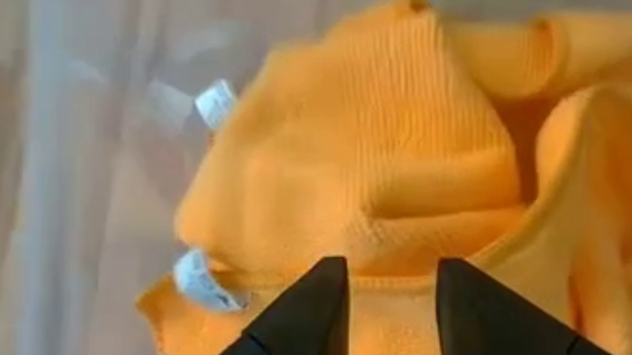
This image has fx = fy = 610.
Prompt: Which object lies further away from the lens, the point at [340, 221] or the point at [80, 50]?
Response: point at [80, 50]

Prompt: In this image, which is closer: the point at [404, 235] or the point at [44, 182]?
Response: point at [404, 235]

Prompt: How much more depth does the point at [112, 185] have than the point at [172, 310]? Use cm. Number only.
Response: 10.4

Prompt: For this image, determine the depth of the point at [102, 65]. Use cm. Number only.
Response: 31.5

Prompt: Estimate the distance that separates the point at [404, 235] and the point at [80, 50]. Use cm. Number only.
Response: 22.3

